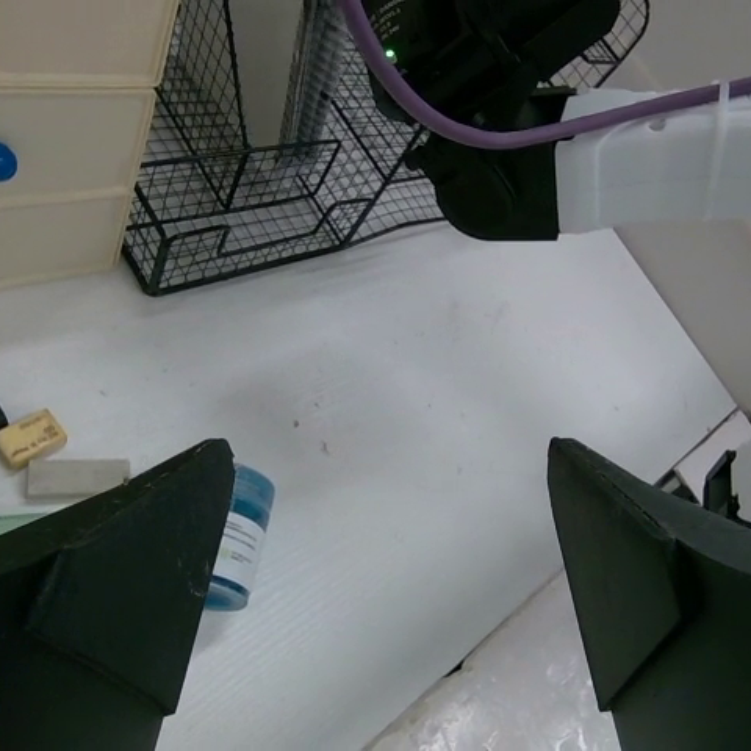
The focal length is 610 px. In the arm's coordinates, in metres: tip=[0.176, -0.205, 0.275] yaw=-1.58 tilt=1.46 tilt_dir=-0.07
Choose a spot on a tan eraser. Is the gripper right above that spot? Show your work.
Tan eraser: pixel (30, 437)
Going straight down, the gripper lands at: (174, 631)
Offset right in the picture: about -0.101 m
Offset up in the picture: about 0.094 m
Picture right, in the arm's axes = (cos(yaw), sin(yaw)) = (cos(-1.58), sin(-1.58)) = (-0.009, -1.000)
Picture up, in the arm's axes = (-sin(yaw), cos(yaw)) = (1.000, -0.009)
Move = offset right * picture right + offset up * picture up = -0.101 * (-0.009, -1.000) + 0.094 * (1.000, -0.009) = (0.095, 0.100) m
Goal = tip + move = (0.176, -0.205) + (0.095, 0.100) = (0.271, -0.105) m
Distance to move = sqrt(0.095^2 + 0.100^2) = 0.138 m
Lined up (within 0.02 m)? 0.138 >= 0.02, so no
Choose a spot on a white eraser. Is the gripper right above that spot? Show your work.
White eraser: pixel (77, 476)
Going straight down, the gripper lands at: (174, 631)
Offset right in the picture: about -0.072 m
Offset up in the picture: about 0.078 m
Picture right, in the arm's axes = (cos(yaw), sin(yaw)) = (cos(-1.58), sin(-1.58)) = (-0.009, -1.000)
Picture up, in the arm's axes = (-sin(yaw), cos(yaw)) = (1.000, -0.009)
Move = offset right * picture right + offset up * picture up = -0.072 * (-0.009, -1.000) + 0.078 * (1.000, -0.009) = (0.079, 0.071) m
Goal = tip + move = (0.176, -0.205) + (0.079, 0.071) = (0.255, -0.134) m
Distance to move = sqrt(0.079^2 + 0.071^2) = 0.106 m
Lined up (within 0.02 m)? 0.106 >= 0.02, so no
